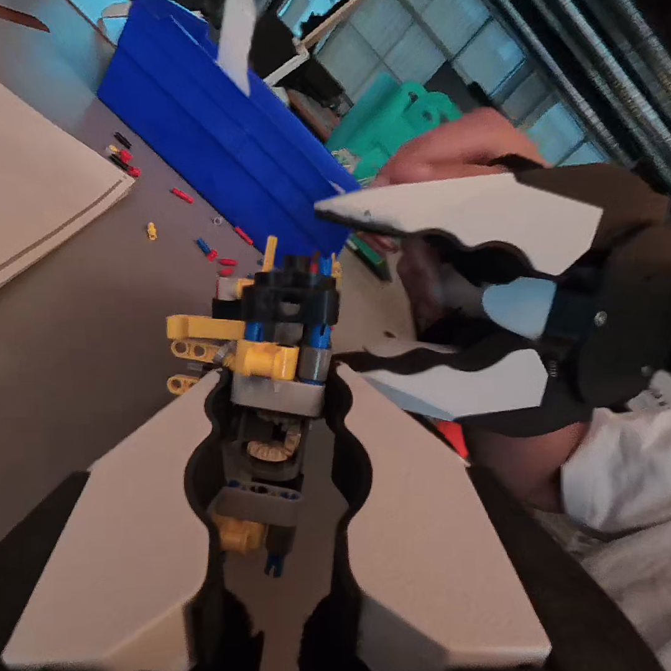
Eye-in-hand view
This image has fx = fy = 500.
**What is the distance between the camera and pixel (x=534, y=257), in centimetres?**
Pixel (x=534, y=257) sits about 18.5 centimetres away.

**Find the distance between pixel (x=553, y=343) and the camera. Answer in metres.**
Approximately 0.209 metres.

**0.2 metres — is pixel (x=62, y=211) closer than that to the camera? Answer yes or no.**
No.

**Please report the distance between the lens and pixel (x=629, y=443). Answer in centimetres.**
It's about 43.0 centimetres away.

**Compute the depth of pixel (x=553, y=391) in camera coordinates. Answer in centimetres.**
The camera is 20.7 centimetres from pixel (x=553, y=391).

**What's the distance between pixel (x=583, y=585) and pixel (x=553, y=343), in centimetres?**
They're about 14.9 centimetres apart.

